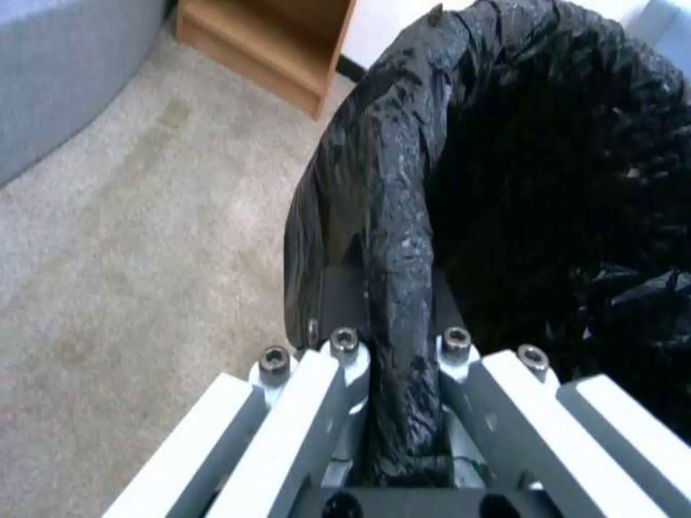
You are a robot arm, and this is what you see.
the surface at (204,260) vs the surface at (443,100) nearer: The surface at (443,100)
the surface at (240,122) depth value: 813 millimetres
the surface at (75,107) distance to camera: 566 millimetres
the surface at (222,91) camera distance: 845 millimetres
